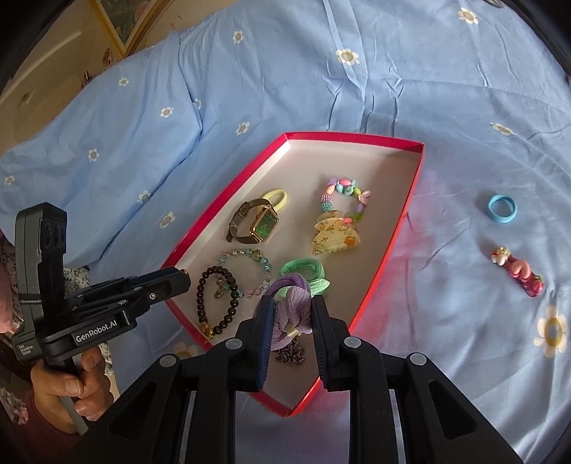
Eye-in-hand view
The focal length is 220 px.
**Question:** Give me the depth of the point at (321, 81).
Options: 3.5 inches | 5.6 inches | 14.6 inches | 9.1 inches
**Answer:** 14.6 inches

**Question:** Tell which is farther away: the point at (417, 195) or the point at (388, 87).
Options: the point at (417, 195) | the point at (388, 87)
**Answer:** the point at (388, 87)

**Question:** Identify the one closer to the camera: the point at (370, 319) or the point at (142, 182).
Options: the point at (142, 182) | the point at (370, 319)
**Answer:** the point at (370, 319)

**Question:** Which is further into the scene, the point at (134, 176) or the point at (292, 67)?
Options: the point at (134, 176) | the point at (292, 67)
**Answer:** the point at (134, 176)

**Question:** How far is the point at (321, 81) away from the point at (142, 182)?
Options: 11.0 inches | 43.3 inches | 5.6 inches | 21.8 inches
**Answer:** 21.8 inches

